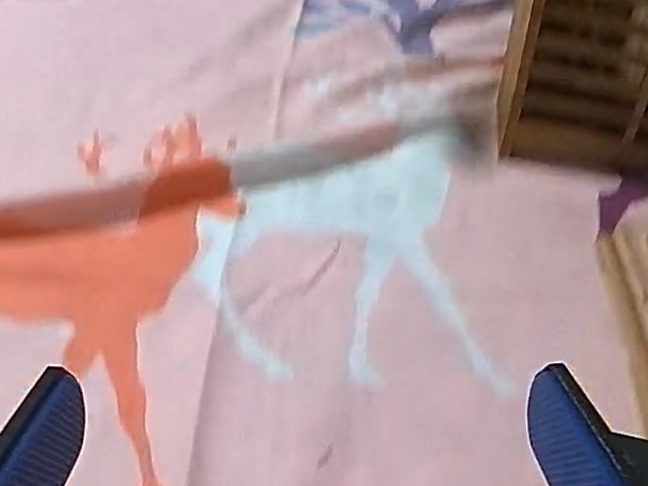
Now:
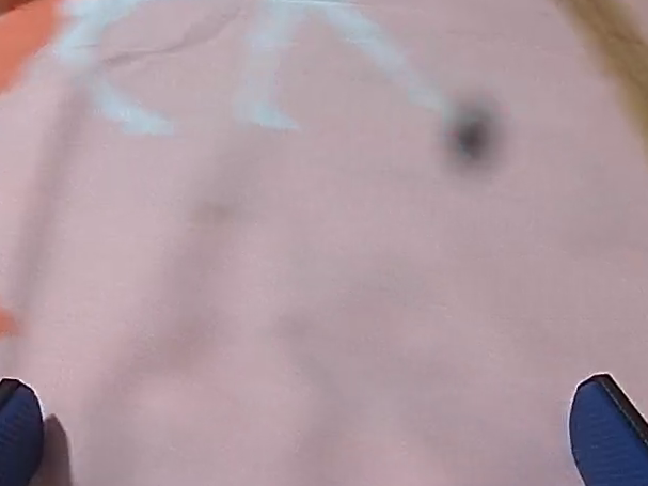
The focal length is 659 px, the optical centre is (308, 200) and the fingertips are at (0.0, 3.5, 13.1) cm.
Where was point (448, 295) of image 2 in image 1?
out of view
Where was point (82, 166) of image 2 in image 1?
[225, 397]
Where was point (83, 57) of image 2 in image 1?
[218, 288]
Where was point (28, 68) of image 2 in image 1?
[174, 292]
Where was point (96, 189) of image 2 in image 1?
[238, 421]
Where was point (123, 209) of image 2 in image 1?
[259, 442]
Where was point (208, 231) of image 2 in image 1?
[321, 468]
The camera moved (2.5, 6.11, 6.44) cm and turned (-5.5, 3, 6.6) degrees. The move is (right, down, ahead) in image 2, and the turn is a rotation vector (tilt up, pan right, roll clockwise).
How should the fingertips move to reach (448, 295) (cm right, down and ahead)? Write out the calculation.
In image 1: out of view, so can't triangulate
Depth ~ 13.7 cm
Right of the camera = (x - centre x) * depth / focal length = (448 - 308) * 13.7 / 659 = 2.9 cm
Down from the camera = (y - centre y) * depth / focal length = (295 - 200) * 13.7 / 659 = 2.0 cm
From the fingertips = (right, down, depth) - fingertips = (2.9, 2.0, 13.7) - (0.0, 3.5, 13.1) = (2.9, -1.5, 0.6) cm
Between the fingers? maybe
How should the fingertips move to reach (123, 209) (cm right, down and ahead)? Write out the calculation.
In image 1: (259, 442)
Lens distortion: too large to triangulate
Depth ~ 15.3 cm
Right of the camera = (x - centre x) * depth / focal length = (123 - 308) * 15.3 / 659 = -4.3 cm
Down from the camera = (y - centre y) * depth / focal length = (209 - 200) * 15.3 / 659 = 0.2 cm
From the fingertips = (right, down, depth) - fingertips = (-4.3, 0.2, 15.3) - (0.0, 3.5, 13.1) = (-4.3, -3.3, 2.2) cm
Between the fingers? no
